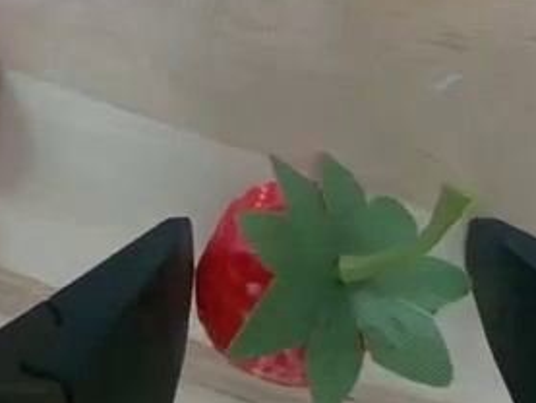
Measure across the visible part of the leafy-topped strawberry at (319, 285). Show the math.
Actual span ≈ 3.7 cm
Edges: (204, 256), (432, 315)
Apparent span = √((432 − 204)² + (315 − 256)²) = 236 px
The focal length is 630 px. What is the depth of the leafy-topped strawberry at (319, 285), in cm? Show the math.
Depth = focal length × actual span ÷ apparent span = 630 × 3.7 ÷ 236 = 9.9 cm
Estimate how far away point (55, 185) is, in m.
0.124
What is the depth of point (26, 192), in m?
0.126
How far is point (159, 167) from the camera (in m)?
0.117
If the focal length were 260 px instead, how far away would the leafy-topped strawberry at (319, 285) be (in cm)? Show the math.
Depth = focal length × actual span ÷ apparent span = 260 × 3.7 ÷ 236 = 4.1 cm
